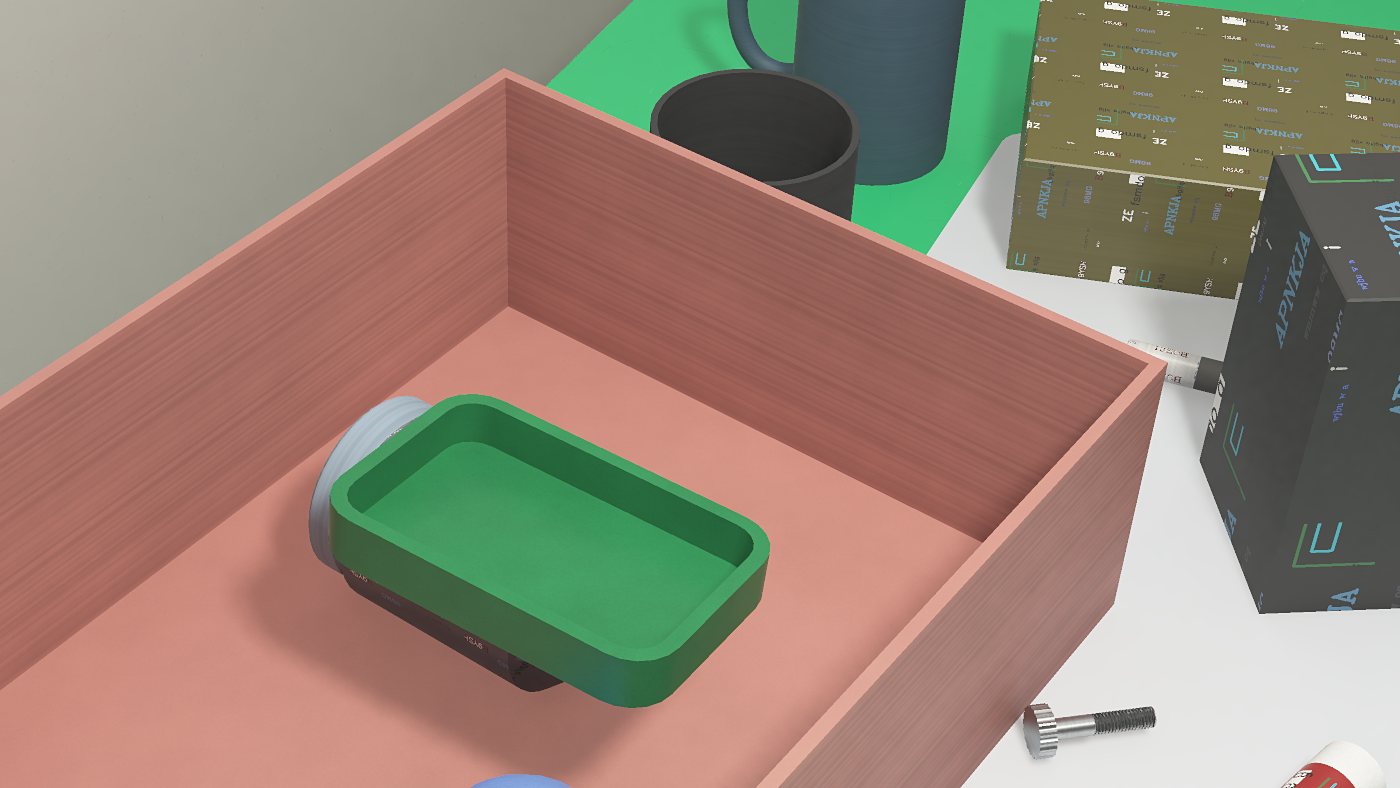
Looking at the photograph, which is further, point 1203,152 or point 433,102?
point 433,102

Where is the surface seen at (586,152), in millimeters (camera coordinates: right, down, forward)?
(-45, -97, 933)

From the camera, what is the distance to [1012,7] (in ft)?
4.050

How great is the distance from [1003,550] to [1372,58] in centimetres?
45.8

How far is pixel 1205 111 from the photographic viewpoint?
3.451 feet

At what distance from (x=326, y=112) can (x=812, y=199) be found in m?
0.541

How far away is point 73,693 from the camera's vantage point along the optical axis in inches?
32.78

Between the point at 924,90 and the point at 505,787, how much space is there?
18.39 inches

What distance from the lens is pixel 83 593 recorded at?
2.786 feet

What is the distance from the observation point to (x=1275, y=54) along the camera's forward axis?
3.583 ft

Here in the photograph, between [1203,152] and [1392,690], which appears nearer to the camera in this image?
[1392,690]

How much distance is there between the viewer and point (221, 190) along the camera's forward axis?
133.0 cm

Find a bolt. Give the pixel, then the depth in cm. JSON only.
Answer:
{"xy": [1077, 726], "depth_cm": 82.9}

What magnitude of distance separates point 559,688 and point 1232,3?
2.009ft

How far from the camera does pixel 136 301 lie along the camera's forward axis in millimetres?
1286

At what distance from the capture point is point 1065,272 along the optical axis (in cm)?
105.1

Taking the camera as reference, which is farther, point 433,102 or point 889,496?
point 433,102

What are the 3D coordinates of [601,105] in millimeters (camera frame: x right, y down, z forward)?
(-48, -142, 1145)
